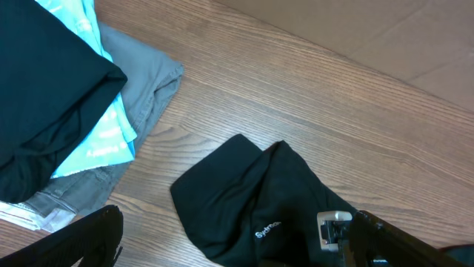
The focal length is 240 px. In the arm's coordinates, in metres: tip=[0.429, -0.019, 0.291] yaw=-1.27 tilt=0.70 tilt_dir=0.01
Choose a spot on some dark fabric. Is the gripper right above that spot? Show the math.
Dark fabric: pixel (61, 82)
Where the gripper would land: (192, 193)
Error right in the image ≈ -0.148 m
Error up in the image ≈ 0.115 m
Image right, in the arm's axes = (cos(yaw), sin(yaw)) = (cos(-1.27), sin(-1.27)) = (0.296, -0.955)
Image up, in the arm's axes = (-sin(yaw), cos(yaw)) = (0.955, 0.296)
Move = error right × image right + error up × image up = -0.148 × (0.296, -0.955) + 0.115 × (0.955, 0.296) = (0.066, 0.175) m
New position = tip + move = (0.429, -0.019) + (0.066, 0.175) = (0.495, 0.156) m
Length of the move = √(0.066² + 0.175²) = 0.187 m
Lined up (within 0.02 m)? 0.187 ≥ 0.02, so no
